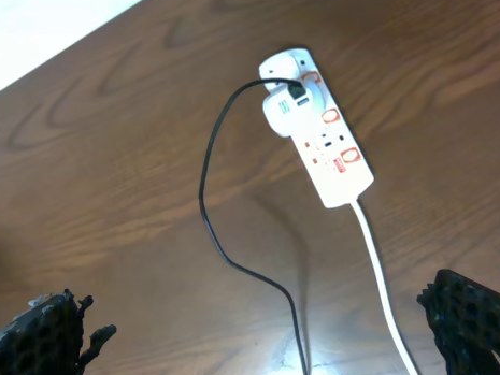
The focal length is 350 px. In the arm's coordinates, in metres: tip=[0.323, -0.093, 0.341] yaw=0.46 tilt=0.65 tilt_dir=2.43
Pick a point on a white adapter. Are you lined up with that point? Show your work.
White adapter: pixel (303, 115)
Spot straight below the gripper: (322, 257)
Offset right in the picture ≈ -0.014 m
Offset up in the picture ≈ 0.162 m
Picture right, in the arm's axes = (cos(yaw), sin(yaw)) = (cos(0.46), sin(0.46)) = (0.896, 0.444)
Picture up, in the arm's axes = (-sin(yaw), cos(yaw)) = (-0.444, 0.896)
Move = offset right × picture right + offset up × picture up = -0.014 × (0.896, 0.444) + 0.162 × (-0.444, 0.896) = (-0.084, 0.139) m
Goal = tip + move = (0.323, -0.093) + (-0.084, 0.139) = (0.239, 0.046) m
Distance to move = √((-0.084)² + 0.139²) = 0.162 m
Lined up (within 0.02 m)? 0.162 ≥ 0.02, so no
